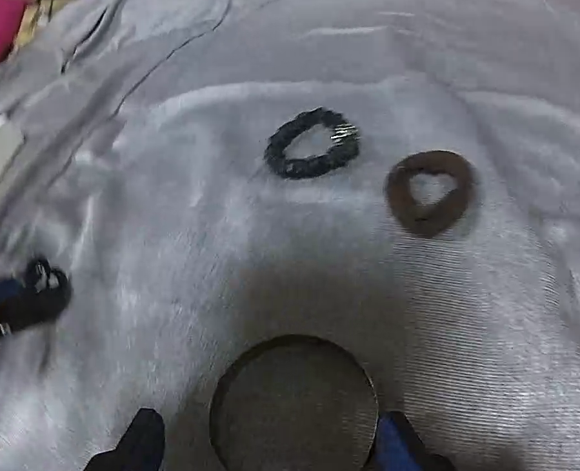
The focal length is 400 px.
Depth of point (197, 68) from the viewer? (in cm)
36.5
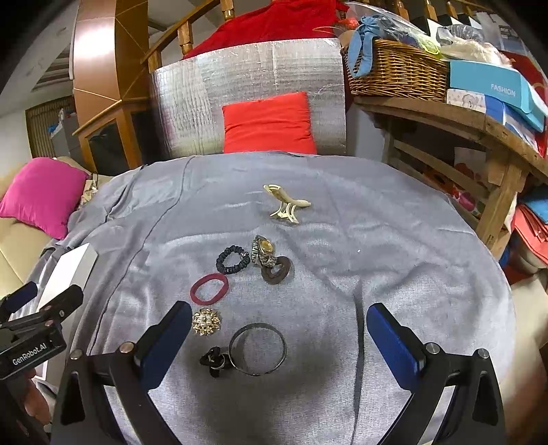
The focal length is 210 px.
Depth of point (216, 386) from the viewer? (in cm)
17.0
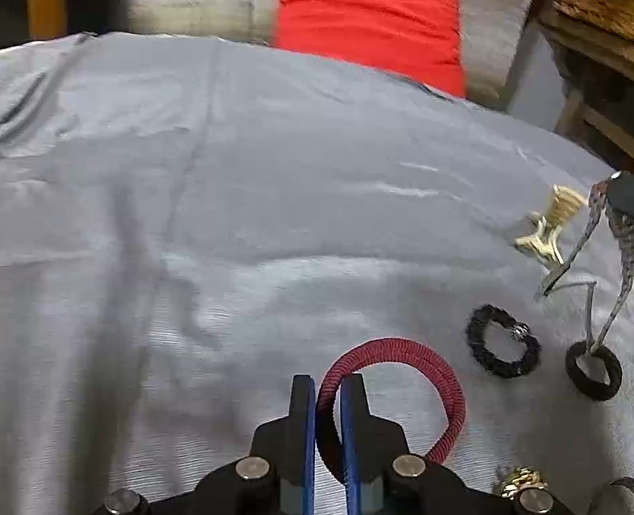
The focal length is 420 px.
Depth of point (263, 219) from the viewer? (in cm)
33.7
